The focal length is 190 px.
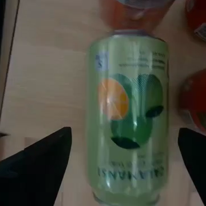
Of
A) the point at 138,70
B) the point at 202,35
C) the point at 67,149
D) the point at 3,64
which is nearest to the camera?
the point at 67,149

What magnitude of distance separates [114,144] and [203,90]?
0.079m

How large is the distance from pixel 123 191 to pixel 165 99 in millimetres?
68

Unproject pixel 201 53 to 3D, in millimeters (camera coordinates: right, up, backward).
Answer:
(100, 50, -184)

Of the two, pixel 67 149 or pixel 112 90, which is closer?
pixel 67 149

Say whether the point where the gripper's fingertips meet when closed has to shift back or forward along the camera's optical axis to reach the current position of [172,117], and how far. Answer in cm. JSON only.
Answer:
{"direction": "forward", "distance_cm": 7.4}

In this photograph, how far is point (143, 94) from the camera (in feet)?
0.389

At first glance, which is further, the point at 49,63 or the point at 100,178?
the point at 49,63

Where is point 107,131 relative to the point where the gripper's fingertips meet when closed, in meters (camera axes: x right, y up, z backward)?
(-0.012, 0.001, -0.013)

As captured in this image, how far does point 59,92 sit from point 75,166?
0.095 m

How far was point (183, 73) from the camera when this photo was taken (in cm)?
18.4

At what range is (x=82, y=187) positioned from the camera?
0.731ft

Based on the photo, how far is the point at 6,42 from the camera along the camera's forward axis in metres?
0.221

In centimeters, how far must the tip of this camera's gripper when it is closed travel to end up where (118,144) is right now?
1.4

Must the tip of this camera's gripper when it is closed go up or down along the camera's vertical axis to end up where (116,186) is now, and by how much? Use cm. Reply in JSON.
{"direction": "down", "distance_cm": 3.5}

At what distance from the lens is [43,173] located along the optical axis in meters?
0.071

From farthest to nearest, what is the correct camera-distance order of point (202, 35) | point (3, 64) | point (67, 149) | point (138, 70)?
1. point (3, 64)
2. point (202, 35)
3. point (138, 70)
4. point (67, 149)

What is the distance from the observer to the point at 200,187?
84mm

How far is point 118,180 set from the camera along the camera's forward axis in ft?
0.396

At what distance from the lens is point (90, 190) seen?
0.729 feet

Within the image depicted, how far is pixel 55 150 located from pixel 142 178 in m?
0.067

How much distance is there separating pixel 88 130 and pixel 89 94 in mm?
26

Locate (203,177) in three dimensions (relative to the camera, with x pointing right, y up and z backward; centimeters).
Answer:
(4.6, -3.3, -8.1)

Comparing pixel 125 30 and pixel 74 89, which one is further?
pixel 74 89

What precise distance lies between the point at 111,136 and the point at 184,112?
3.43 inches

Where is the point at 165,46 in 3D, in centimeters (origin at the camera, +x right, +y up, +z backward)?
(4.4, 4.0, -12.9)

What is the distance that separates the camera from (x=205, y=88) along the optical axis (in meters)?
0.134
